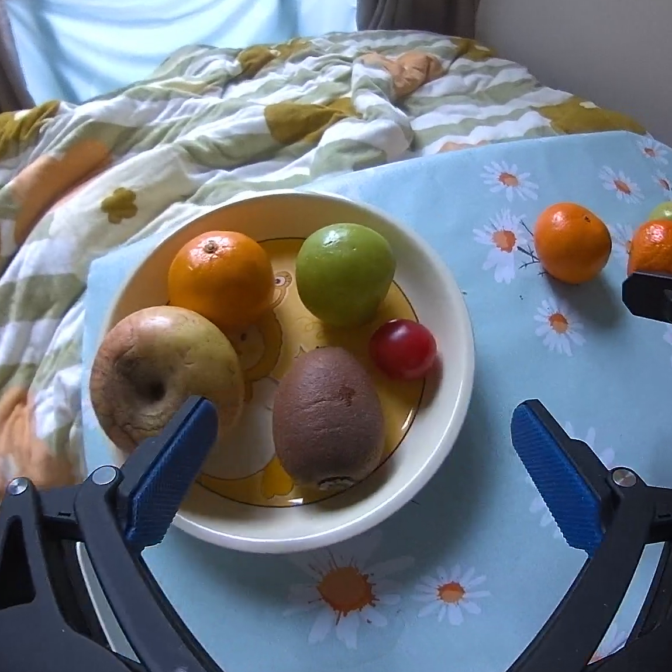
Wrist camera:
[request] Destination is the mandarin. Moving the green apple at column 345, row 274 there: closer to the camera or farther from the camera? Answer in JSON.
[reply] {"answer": "closer"}
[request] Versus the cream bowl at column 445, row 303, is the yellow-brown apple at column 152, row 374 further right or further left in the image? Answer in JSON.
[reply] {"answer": "left"}
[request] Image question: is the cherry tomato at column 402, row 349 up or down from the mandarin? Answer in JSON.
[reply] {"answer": "down"}
